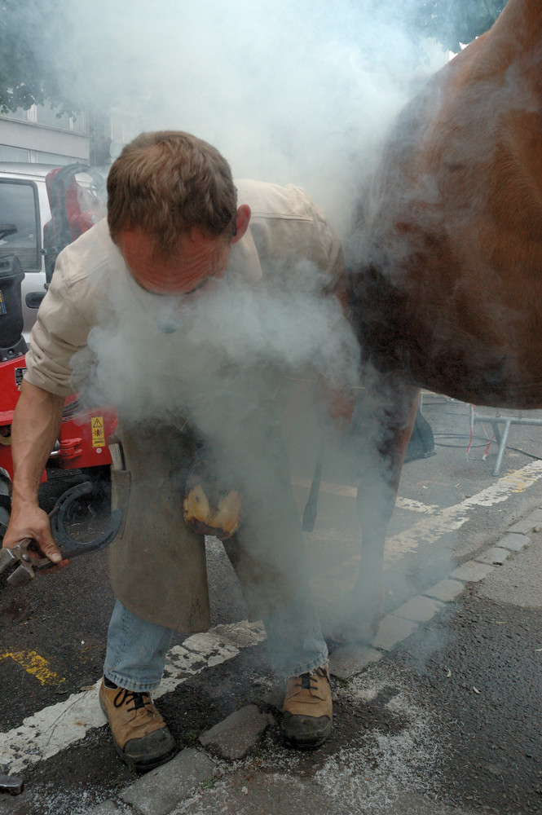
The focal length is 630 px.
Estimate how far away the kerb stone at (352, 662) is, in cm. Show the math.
Endpoints: (329, 672), (378, 650)
Physical size: about 19.8 cm
Size in the image = sqrt((378 - 329)^2 + (672 - 650)^2) = 54 px
Distance from the camera = focal length * physical size / size in the image = 630 * 19.8 / 54 = 231.0 cm
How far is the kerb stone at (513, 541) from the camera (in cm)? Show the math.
Endpoints: (497, 542), (529, 542)
Physical size: about 18.6 cm
Size in the image = 529 - 497 = 32 px
Distance from the camera = focal length * physical size / size in the image = 630 * 18.6 / 32 = 366.2 cm
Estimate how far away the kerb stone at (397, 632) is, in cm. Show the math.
Endpoints: (402, 617), (386, 651)
Physical size: about 14.9 cm
Size in the image = sqrt((402 - 386)^2 + (651 - 617)^2) = 38 px
Distance from the camera = focal length * physical size / size in the image = 630 * 14.9 / 38 = 247.0 cm
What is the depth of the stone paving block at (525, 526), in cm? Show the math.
Endpoints: (508, 531), (541, 522)
Physical size: about 21.3 cm
Size in the image = sqrt((541 - 508)^2 + (531 - 522)^2) = 34 px
Distance from the camera = focal length * physical size / size in the image = 630 * 21.3 / 34 = 394.7 cm
